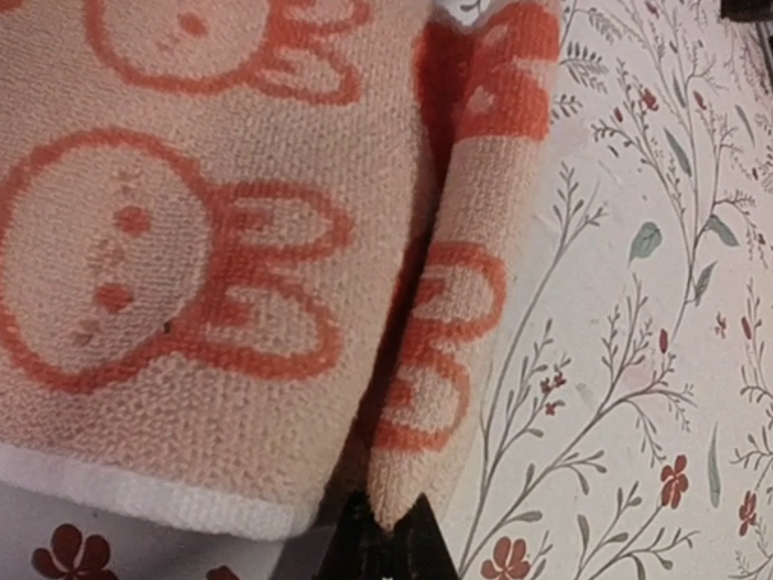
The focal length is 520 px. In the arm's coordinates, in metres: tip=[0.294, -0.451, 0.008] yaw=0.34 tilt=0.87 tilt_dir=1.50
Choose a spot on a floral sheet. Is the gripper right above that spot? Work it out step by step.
Floral sheet: at (627, 489)
Spot straight below the gripper: (373, 507)
Offset right in the picture: about 0.083 m
Offset up in the picture: about -0.006 m (measured parallel to the ground, though from here the point appears above the landing spot)
Picture right, in the arm's axes = (cos(yaw), sin(yaw)) = (cos(0.34), sin(0.34)) = (0.943, 0.333)
Picture up, in the arm's axes = (-sin(yaw), cos(yaw)) = (-0.333, 0.943)
Move = offset right * picture right + offset up * picture up = 0.083 * (0.943, 0.333) + (-0.006) * (-0.333, 0.943) = (0.080, 0.022) m
Goal = tip + move = (0.294, -0.451) + (0.080, 0.022) = (0.374, -0.429) m
Distance to move = sqrt(0.080^2 + 0.022^2) = 0.083 m
Lined up (within 0.02 m)? 0.083 >= 0.02, so no
